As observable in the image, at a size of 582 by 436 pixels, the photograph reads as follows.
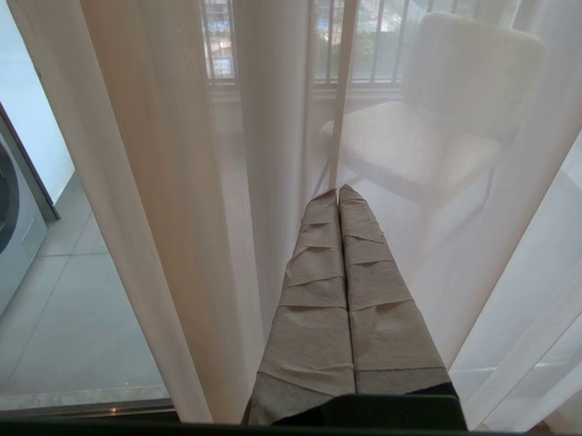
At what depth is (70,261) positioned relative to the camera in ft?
5.34

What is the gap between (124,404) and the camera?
1.16 meters

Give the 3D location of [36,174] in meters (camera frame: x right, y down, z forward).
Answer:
(-1.052, -0.178, 1.645)

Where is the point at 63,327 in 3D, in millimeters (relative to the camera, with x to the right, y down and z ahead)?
(-810, 392, 1406)

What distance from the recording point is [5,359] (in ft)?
4.35

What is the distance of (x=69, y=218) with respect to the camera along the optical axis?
5.945 feet

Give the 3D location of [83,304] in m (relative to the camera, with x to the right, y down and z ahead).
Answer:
(-0.771, 0.327, 1.473)

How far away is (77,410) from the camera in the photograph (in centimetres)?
115.9

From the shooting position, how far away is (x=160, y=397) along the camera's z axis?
117.1cm

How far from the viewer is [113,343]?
1.36m

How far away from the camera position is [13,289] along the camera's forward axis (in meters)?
1.46

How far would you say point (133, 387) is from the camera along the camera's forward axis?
123.9 cm

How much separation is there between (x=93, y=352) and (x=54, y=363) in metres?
0.12
